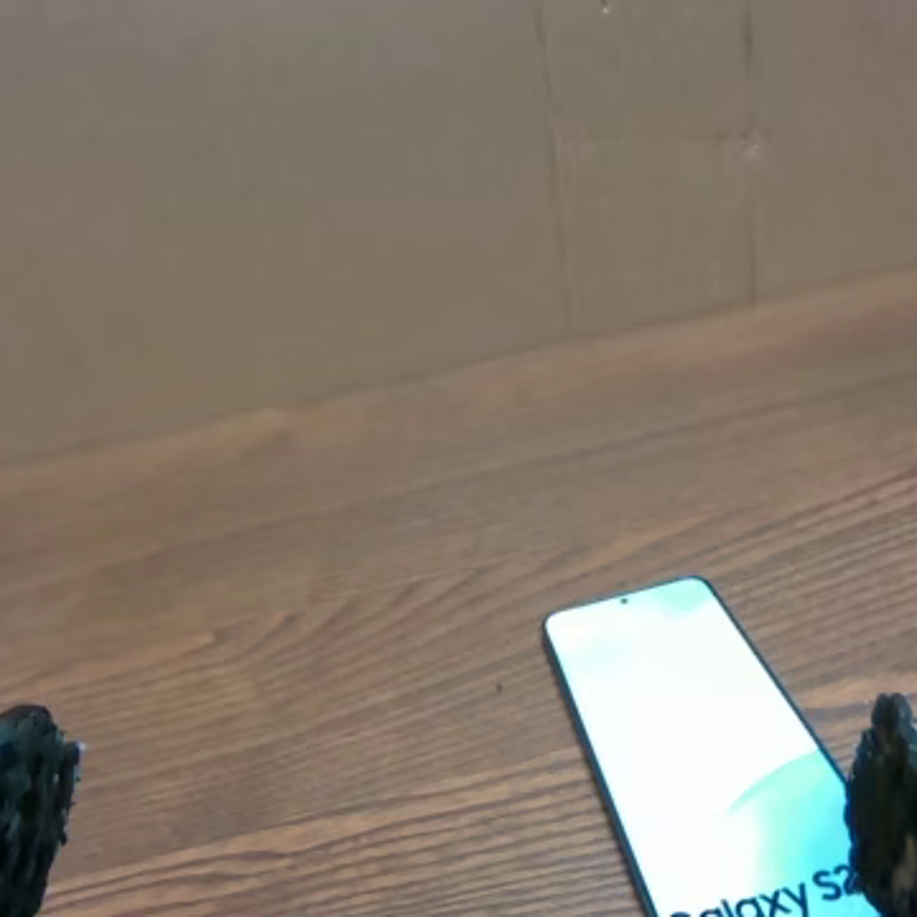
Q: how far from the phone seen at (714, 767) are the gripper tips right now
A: 211mm
